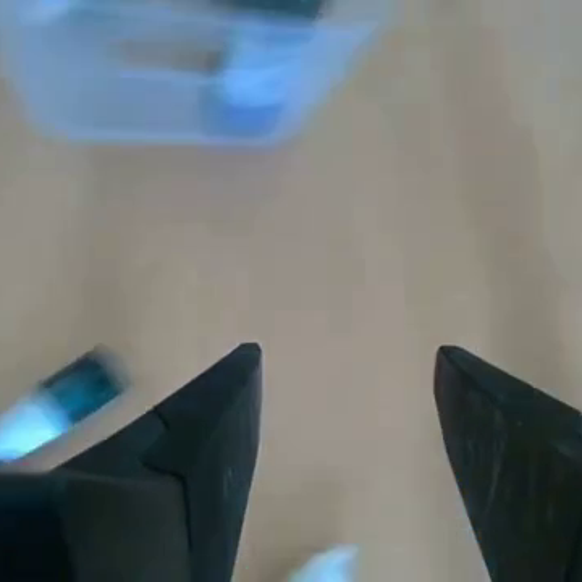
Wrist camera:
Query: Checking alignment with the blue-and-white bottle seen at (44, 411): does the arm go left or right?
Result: left
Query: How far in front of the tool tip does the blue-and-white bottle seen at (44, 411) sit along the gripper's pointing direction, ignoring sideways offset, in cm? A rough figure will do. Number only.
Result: 5
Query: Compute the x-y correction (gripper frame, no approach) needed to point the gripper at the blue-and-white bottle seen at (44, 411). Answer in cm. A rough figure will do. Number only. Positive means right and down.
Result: [-9, 4]
